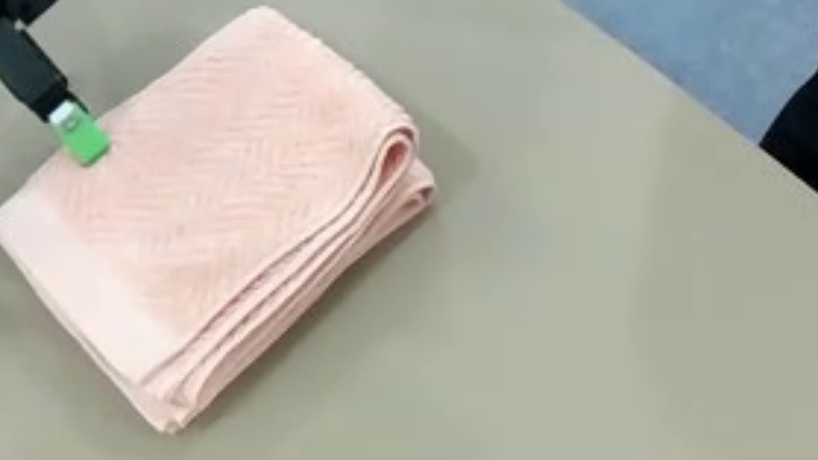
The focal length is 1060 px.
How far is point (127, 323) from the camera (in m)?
0.64
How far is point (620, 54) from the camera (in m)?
0.74
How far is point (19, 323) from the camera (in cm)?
71.2
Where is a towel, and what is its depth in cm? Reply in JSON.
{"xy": [262, 165], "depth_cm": 67.2}
